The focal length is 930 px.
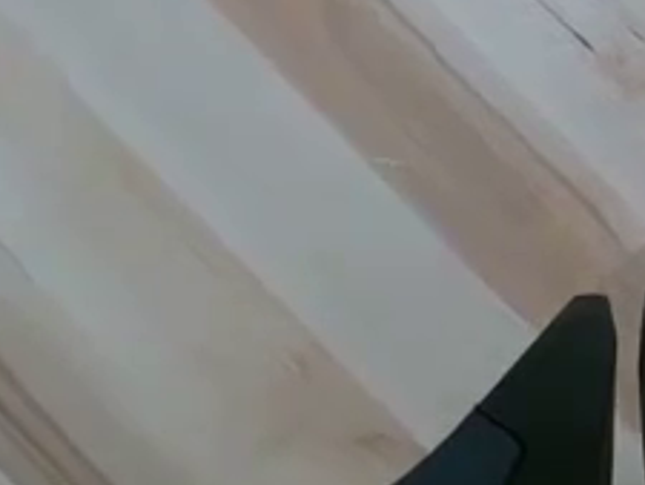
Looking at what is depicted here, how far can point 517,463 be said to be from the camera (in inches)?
2.54

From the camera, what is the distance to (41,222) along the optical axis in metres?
0.279

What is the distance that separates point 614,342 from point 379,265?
0.178 m

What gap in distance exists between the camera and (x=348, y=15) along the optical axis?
0.853 ft

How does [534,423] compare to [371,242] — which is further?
[371,242]

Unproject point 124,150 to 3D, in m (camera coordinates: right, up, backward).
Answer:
(-0.052, 0.026, -0.274)

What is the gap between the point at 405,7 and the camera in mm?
257

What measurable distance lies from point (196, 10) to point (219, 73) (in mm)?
19

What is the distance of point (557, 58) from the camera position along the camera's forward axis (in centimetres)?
24.9

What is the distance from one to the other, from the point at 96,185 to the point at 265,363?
68 millimetres

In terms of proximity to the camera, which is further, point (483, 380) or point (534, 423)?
point (483, 380)

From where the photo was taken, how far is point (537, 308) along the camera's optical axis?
0.254 meters

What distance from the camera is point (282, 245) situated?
0.267 m

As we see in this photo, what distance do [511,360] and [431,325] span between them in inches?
0.95

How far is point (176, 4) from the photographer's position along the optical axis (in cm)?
26.9

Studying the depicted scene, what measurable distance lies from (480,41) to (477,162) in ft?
0.110

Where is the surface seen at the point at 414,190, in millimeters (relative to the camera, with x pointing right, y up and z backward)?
(26, 14, -259)

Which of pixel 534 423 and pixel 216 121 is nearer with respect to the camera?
pixel 534 423

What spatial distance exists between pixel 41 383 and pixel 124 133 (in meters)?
0.072

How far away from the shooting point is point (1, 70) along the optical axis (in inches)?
11.00

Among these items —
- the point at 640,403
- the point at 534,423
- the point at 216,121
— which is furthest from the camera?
the point at 216,121

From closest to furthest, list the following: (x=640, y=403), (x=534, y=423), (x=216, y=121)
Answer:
(x=534, y=423), (x=640, y=403), (x=216, y=121)

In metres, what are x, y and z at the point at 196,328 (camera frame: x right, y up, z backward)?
(-0.033, -0.023, -0.272)
